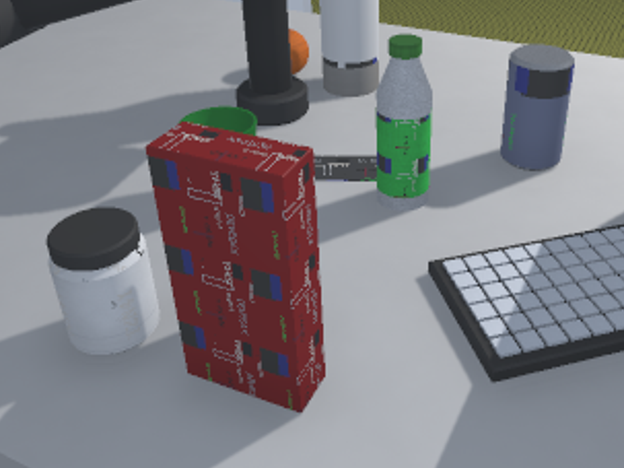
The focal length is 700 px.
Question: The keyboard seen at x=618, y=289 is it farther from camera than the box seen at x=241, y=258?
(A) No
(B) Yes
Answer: B

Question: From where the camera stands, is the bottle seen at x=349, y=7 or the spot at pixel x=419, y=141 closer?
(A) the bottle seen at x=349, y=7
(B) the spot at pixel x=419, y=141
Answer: B

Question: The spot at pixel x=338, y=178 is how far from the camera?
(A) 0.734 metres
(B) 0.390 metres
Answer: A

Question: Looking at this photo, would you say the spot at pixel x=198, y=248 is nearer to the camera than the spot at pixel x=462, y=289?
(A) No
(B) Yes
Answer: B

